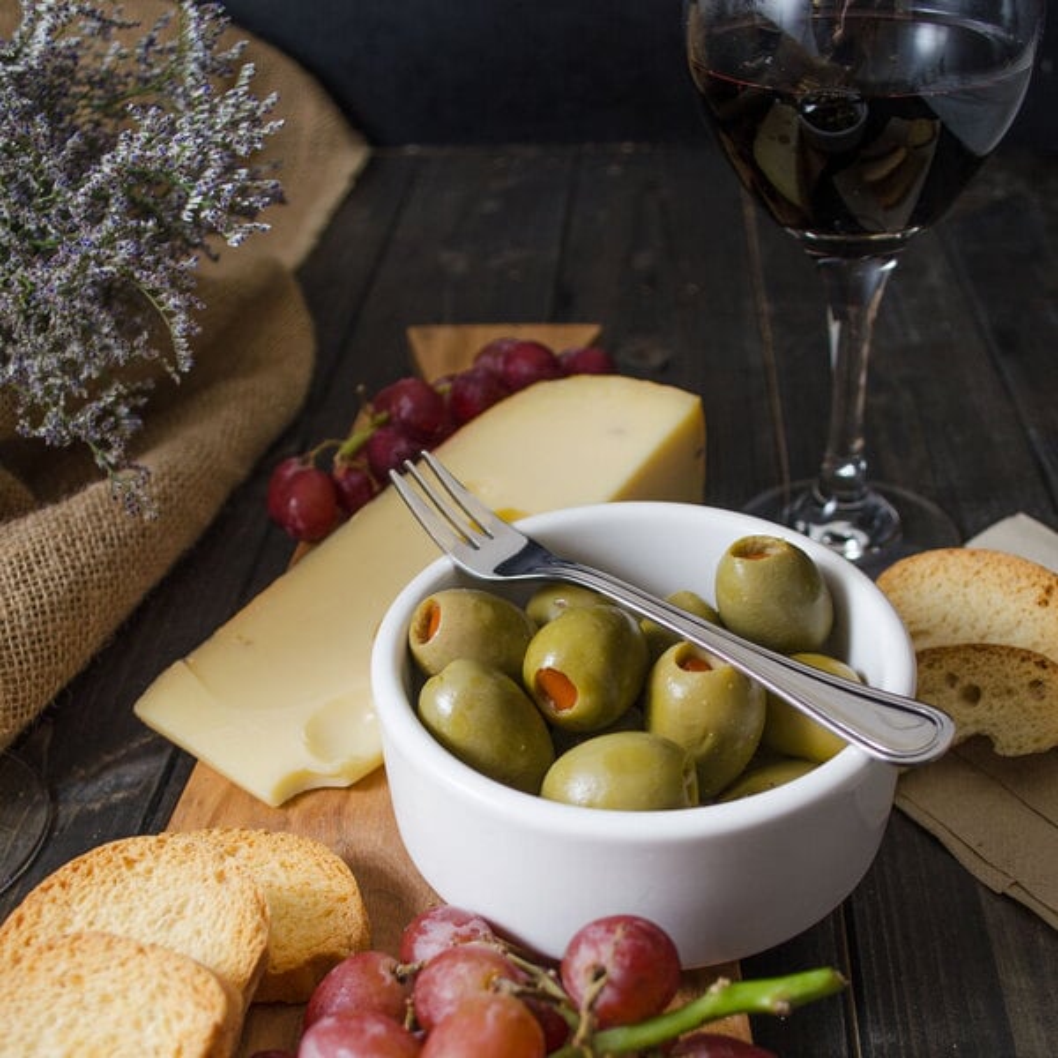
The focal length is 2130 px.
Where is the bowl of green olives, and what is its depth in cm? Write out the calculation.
Position in the image: (637, 734)
Edge pixels: (383, 734), (912, 692)
Span in pixels = √((912 - 383)² + (734 - 692)²) = 531 px
Actual span ≈ 10.9 cm
Depth = focal length · actual span / span in pixels = 2130 · 10.9 / 531 = 43.7 cm
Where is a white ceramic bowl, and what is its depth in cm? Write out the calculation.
Position in the image: (648, 852)
Edge pixels: (394, 804), (891, 767)
Span in pixels = √((891 - 394)² + (804 - 767)²) = 498 px
Actual span ≈ 10.0 cm
Depth = focal length · actual span / span in pixels = 2130 · 10.0 / 498 = 42.8 cm
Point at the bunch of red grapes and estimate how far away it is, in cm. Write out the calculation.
Position in the image: (409, 431)
Edge pixels: (268, 512), (596, 346)
Span in pixels = √((596 - 268)² + (512 - 346)²) = 368 px
Actual span ≈ 10.8 cm
Depth = focal length · actual span / span in pixels = 2130 · 10.8 / 368 = 62.5 cm
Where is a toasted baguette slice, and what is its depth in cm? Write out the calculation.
Position in the image: (297, 905)
Edge pixels: (261, 831), (327, 970)
Span in pixels = √((327 - 261)² + (970 - 831)²) = 154 px
Actual span ≈ 3.2 cm
Depth = focal length · actual span / span in pixels = 2130 · 3.2 / 154 = 44.3 cm
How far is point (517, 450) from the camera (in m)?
0.590
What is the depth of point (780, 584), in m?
0.459
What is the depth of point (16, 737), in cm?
52.9
